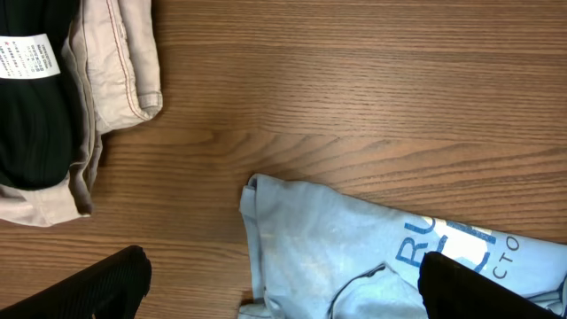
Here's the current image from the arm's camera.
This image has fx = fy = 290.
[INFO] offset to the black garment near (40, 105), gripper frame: Left 16.9 cm; up 2.0 cm; forward 12.3 cm
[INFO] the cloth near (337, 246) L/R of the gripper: Right
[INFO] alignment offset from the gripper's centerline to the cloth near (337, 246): Right 5.4 cm; down 13.3 cm
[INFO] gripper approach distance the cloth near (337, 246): 15.1 cm
